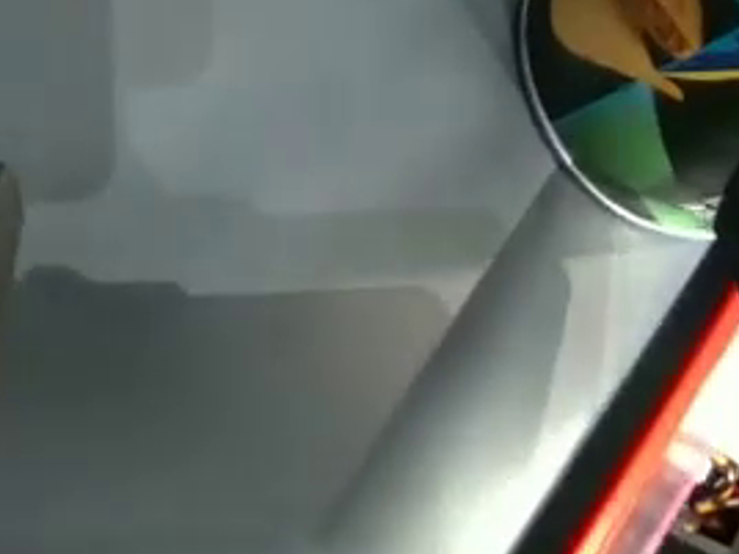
> What distance is the point at (307, 31) from the camera at? A rough figure will do. Say it as you would aloud.
one hundred fifty-three millimetres
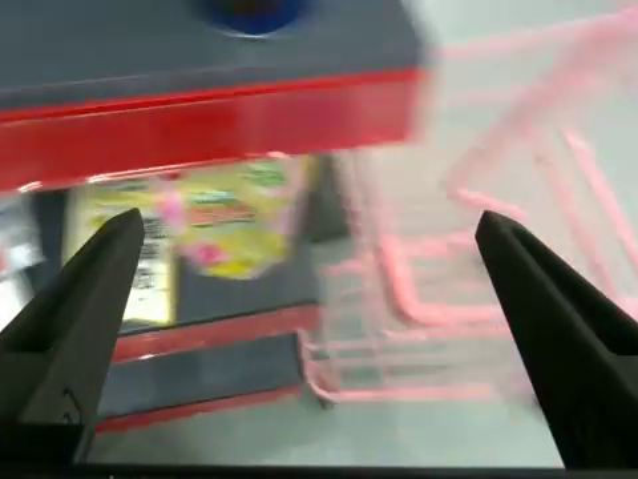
> What distance is the point at (77, 129) from the camera at? A rough figure will do. Say it as you would aloud.
one hundred ninety millimetres
